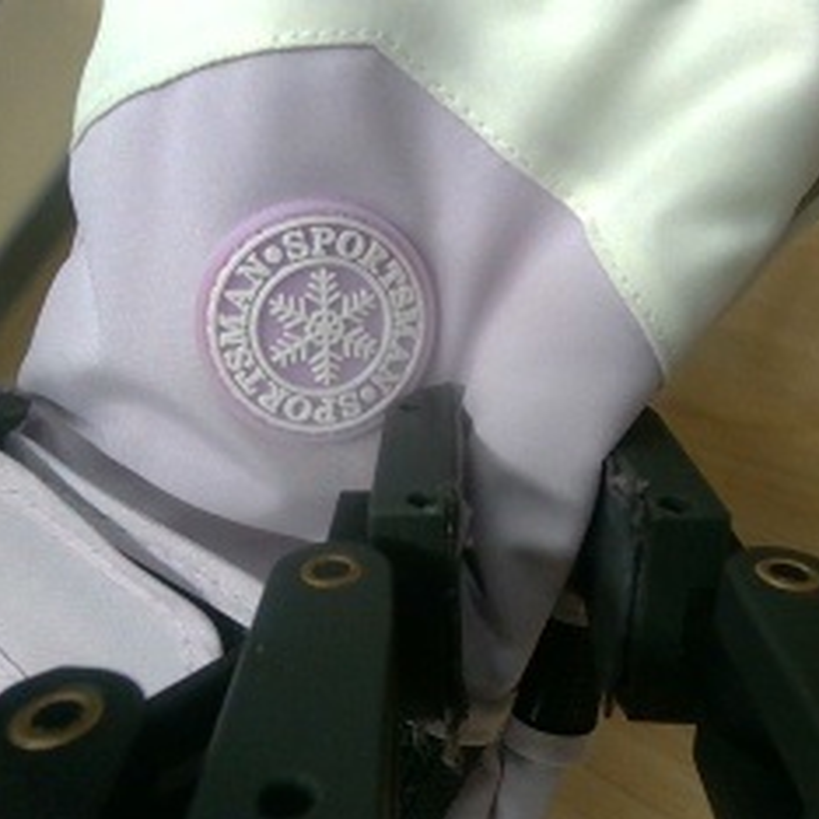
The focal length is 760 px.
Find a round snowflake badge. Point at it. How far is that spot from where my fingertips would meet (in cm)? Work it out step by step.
Where the fingertips would meet: at (500, 463), depth ≈ 11.2 cm
Round snowflake badge: at (320, 323), depth ≈ 8.3 cm
Ahead = object depth − fingertip depth = 8.3 − 11.2 = -2.9 cm
Right of the fingertips ≈ -2.2 cm
Down from the fingertips ≈ -1.7 cm
Distance = √(ahead² + right² + down²) = √((-2.9)² + (-2.2)² + (-1.7)²) = 4.0 cm
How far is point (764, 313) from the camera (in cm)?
21.3
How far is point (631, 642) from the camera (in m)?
0.079
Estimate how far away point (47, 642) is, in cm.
8.7
